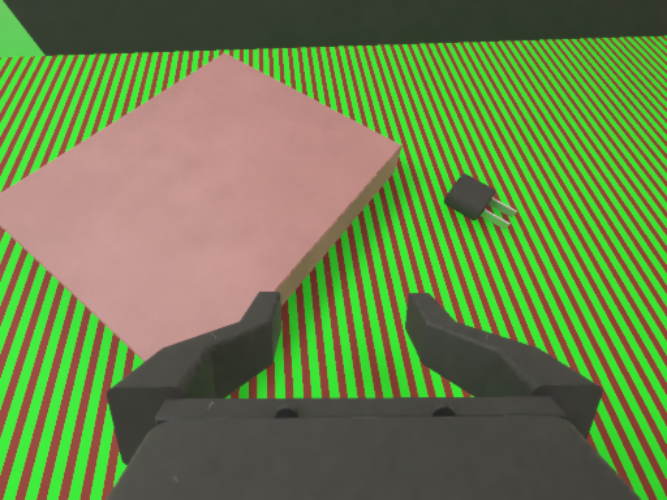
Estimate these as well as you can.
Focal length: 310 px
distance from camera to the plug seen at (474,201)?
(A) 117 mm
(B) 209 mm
(B) 209 mm
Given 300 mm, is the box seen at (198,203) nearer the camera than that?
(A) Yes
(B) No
(A) Yes
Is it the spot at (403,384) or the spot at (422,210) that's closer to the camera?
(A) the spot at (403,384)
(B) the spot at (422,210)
(A) the spot at (403,384)
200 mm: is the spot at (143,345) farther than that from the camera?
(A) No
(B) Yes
(A) No
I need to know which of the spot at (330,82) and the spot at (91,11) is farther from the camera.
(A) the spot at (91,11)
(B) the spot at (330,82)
(A) the spot at (91,11)
